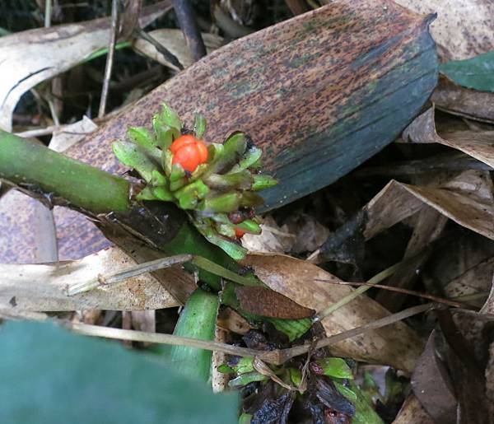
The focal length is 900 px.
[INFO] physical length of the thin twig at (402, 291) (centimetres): 5
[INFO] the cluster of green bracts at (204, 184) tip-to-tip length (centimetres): 4
